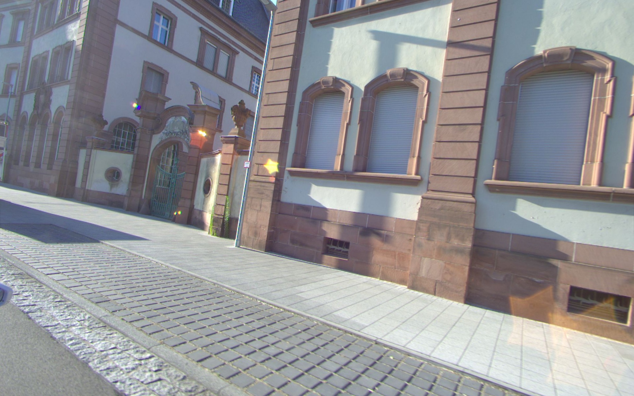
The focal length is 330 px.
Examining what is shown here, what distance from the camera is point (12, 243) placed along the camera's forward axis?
6582 millimetres

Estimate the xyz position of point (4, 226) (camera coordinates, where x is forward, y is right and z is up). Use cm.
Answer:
(833, -803, -48)

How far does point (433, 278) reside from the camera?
6.92 meters

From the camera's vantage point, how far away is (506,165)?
656 cm

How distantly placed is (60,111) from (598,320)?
1040 inches

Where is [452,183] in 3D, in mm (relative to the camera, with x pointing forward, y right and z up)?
(7001, 2874, 473)

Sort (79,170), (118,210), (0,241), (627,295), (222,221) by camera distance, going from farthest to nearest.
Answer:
(79,170)
(118,210)
(222,221)
(0,241)
(627,295)

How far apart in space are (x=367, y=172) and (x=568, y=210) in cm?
428

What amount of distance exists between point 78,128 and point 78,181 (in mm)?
2917

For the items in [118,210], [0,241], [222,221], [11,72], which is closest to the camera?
[0,241]

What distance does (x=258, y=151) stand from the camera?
10201 millimetres

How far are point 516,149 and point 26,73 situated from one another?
32655mm

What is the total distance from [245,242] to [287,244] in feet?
4.87

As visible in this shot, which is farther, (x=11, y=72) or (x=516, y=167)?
(x=11, y=72)

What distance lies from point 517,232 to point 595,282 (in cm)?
141

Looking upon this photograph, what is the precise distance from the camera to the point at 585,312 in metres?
5.90

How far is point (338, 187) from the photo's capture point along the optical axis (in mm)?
8671

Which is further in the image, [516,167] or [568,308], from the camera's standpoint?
[516,167]

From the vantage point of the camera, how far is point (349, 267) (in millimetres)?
8228

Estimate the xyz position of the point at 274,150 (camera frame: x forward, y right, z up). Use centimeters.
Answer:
(982, -131, 162)

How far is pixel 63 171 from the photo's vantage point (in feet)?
61.0

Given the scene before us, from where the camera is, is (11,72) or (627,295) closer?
(627,295)

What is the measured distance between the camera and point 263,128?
1018cm
